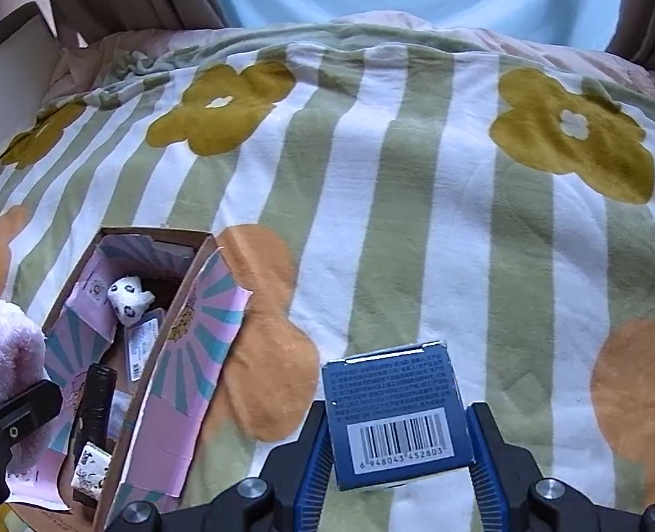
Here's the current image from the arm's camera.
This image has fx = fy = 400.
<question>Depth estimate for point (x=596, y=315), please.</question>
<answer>33.3 centimeters</answer>
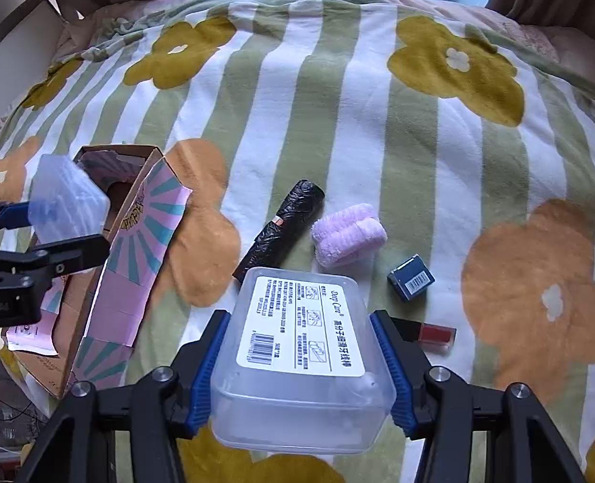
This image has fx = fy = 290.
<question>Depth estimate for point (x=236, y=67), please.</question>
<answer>42.5 centimeters</answer>
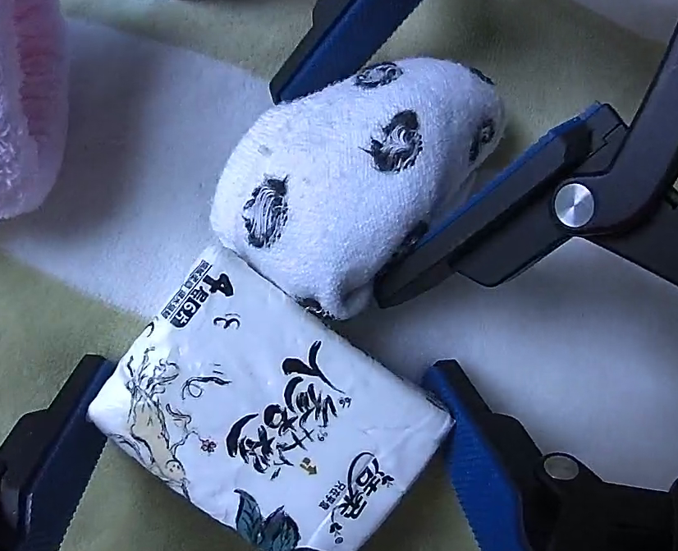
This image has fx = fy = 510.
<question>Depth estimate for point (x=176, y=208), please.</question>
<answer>13.0 centimeters</answer>
